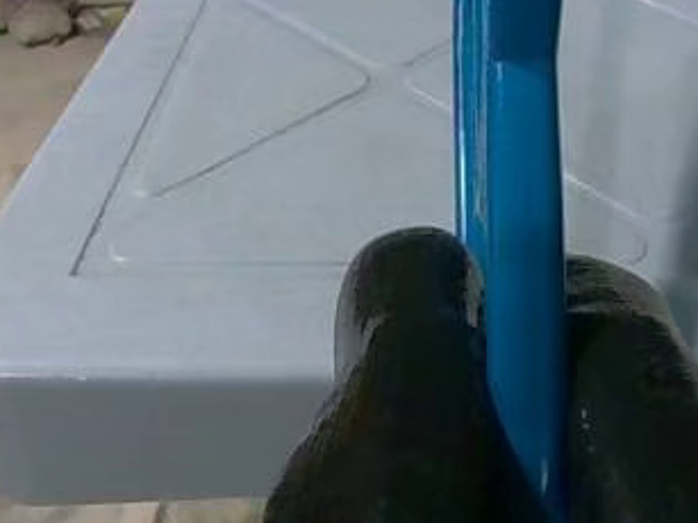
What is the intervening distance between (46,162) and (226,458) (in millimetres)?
104

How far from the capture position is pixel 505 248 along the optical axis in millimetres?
70

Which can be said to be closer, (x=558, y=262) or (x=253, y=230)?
(x=558, y=262)

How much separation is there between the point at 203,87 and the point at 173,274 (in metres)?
0.093

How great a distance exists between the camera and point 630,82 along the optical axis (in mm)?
283

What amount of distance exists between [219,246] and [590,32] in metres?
0.163

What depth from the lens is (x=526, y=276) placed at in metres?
0.069

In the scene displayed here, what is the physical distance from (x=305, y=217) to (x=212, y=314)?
0.041 m

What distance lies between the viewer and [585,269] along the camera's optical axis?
88mm

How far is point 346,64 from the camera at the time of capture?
0.301m

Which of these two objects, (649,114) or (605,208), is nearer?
(605,208)

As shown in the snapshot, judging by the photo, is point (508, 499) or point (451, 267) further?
point (451, 267)

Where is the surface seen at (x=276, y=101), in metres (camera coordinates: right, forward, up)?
(-0.022, 0.283, 0.049)

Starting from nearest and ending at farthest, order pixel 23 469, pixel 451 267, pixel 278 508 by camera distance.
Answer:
pixel 278 508, pixel 451 267, pixel 23 469

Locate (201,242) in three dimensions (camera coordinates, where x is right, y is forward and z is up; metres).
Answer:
(-0.035, 0.227, 0.005)

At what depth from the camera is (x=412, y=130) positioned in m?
0.266

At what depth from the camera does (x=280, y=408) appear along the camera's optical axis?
0.199 meters

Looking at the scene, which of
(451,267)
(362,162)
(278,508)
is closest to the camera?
(278,508)

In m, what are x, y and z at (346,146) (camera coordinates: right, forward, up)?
(0.000, 0.260, 0.032)

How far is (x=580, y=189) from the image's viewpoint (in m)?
0.237

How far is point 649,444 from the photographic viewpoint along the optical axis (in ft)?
0.203
